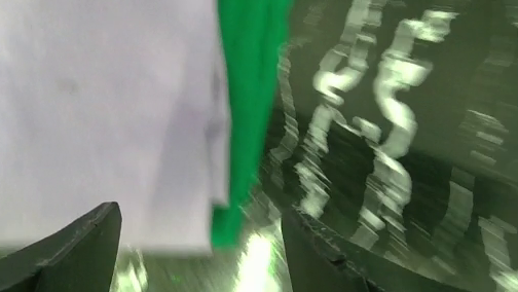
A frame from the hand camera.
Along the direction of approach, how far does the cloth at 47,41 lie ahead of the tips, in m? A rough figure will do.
0.10

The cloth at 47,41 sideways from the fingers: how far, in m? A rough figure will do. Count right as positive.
-0.08

